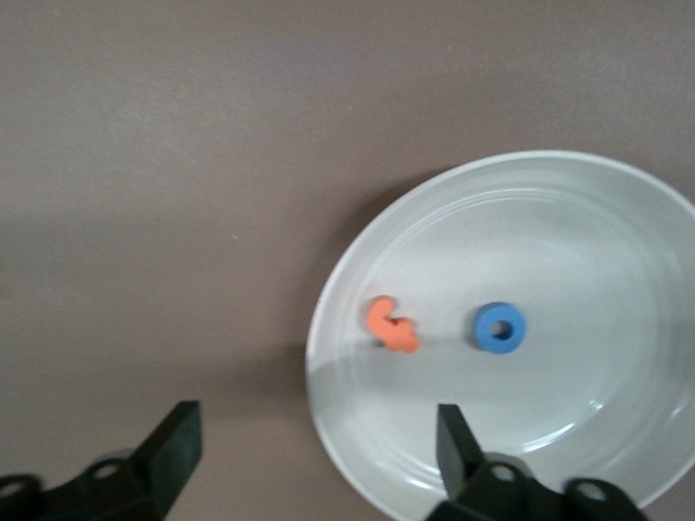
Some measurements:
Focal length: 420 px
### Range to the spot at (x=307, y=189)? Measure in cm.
19.9 centimetres

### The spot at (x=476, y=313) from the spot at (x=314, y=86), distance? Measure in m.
0.132 metres

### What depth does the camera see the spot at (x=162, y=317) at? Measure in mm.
215 millimetres

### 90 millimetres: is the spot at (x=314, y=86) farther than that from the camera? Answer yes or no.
Yes

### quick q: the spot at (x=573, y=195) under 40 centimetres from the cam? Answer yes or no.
Yes

